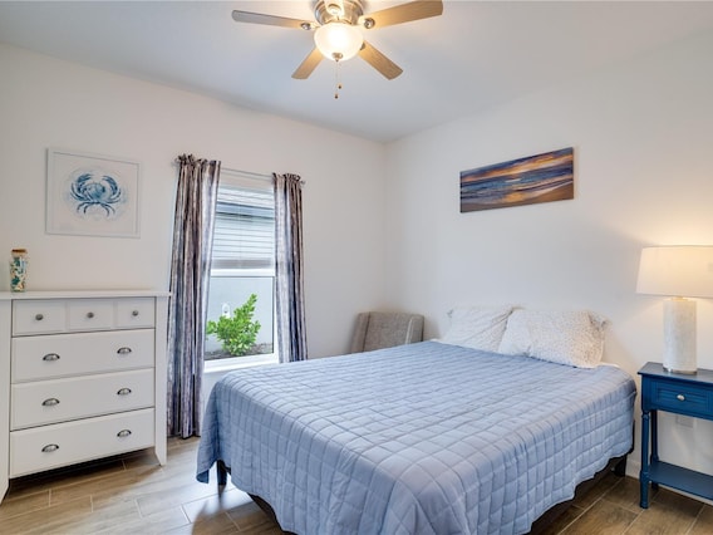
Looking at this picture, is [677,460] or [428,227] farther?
[428,227]

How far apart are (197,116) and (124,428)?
7.65 feet

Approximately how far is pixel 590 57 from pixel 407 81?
1.18 metres

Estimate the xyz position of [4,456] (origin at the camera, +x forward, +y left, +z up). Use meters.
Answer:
(2.14, 1.89, -1.01)

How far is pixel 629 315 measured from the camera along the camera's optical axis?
264 centimetres

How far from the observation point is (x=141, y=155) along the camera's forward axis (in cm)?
298

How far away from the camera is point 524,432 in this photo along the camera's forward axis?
1596 millimetres

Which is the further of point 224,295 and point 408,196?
point 408,196

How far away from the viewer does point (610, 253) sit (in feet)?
8.98

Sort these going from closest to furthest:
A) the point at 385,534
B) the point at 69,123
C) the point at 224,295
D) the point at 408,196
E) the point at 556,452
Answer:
the point at 385,534 → the point at 556,452 → the point at 69,123 → the point at 224,295 → the point at 408,196

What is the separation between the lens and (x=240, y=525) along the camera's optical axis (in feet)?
6.54

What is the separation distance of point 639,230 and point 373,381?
6.45 feet

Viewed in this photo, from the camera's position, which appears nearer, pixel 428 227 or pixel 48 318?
pixel 48 318

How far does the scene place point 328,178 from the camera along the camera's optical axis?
3.99 meters

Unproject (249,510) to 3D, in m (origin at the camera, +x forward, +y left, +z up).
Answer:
(2.12, 0.57, -1.28)

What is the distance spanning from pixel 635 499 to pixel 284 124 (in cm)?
371

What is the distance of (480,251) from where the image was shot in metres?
3.51

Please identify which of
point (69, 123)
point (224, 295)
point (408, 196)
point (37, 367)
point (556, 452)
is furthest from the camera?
point (408, 196)

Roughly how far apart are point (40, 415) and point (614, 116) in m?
3.99

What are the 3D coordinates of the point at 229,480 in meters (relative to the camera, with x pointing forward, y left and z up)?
(2.42, 0.77, -1.28)

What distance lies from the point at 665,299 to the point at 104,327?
3411 mm

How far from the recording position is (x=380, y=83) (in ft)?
9.78

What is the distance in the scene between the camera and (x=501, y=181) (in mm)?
3351
